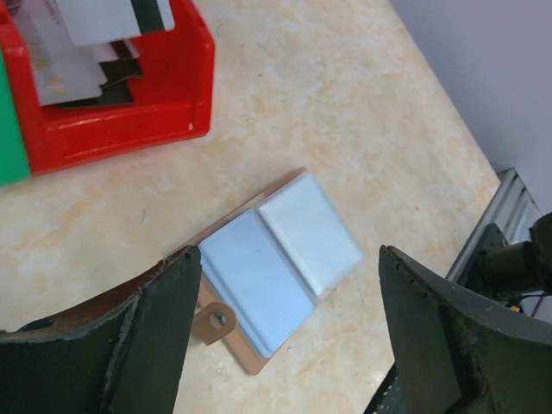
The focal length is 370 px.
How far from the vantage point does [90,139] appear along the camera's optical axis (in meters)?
0.219

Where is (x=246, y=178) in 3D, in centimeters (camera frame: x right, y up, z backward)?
(-2.5, 2.5, -32.3)

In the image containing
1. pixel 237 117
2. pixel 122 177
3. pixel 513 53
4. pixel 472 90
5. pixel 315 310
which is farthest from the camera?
pixel 472 90

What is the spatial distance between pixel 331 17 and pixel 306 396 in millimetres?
465

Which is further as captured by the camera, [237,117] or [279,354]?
[237,117]

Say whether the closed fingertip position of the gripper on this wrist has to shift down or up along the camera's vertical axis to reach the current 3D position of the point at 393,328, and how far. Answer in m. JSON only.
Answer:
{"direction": "down", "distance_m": 0.022}

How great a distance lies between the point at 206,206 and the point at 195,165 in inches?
1.39

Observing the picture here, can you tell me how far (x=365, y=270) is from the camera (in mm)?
367

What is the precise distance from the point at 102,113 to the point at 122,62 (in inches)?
3.23

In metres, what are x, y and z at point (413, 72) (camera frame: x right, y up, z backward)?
(0.225, 0.221, -0.599)

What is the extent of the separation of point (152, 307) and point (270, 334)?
185mm

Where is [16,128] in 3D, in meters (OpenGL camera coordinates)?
(-0.128, 0.039, -0.187)

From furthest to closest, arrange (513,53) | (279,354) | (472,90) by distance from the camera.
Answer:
(472,90)
(513,53)
(279,354)

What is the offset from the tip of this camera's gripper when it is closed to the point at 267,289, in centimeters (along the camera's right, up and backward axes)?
(-1.1, -4.3, -13.2)

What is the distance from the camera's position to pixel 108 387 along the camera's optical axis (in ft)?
0.251

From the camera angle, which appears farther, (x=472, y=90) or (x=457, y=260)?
(x=472, y=90)

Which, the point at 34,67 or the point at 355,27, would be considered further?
the point at 355,27

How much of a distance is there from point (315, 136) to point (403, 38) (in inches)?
13.98

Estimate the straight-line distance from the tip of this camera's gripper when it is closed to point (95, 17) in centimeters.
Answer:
14.7

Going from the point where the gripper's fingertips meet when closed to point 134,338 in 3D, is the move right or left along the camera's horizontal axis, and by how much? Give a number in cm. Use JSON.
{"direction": "left", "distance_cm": 3.9}

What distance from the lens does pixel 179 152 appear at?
0.965 ft

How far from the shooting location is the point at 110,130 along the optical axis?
0.226m

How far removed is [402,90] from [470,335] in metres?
0.538

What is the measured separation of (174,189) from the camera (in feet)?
0.920

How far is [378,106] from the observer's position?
494 millimetres

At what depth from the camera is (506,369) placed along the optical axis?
0.195 ft

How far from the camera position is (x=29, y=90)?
0.182 meters
